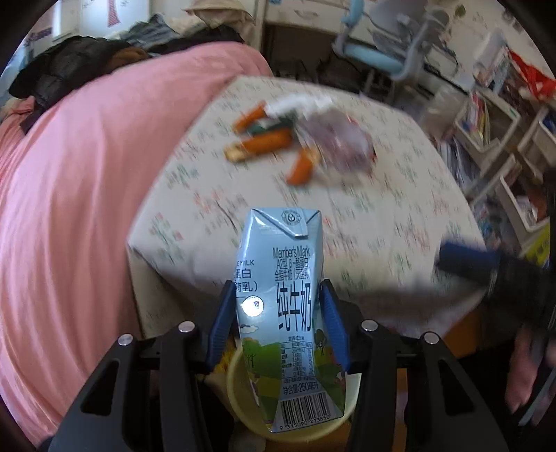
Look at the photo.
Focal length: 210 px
What's the depth to the spot at (112, 274)? In cm, please. No need to be exact.
~15 cm.
quick q: the spot at (356, 112) farther from cam than the spot at (168, 140)? Reply YES or NO.
YES.
What's the distance to the spot at (408, 107) from the camera position? In cm, please. No need to be exact.
~87 cm.
Of the spot at (334, 382) and the spot at (116, 187), is the latter farther from the camera? Reply YES or NO.
YES.
i need the depth for the spot at (395, 261)
In cm, please. No need to be exact.
~19 cm.
Measure how far the spot at (168, 140) and the spot at (408, 107) are from each other. In cm, please. No need to be exact.
~122 cm.
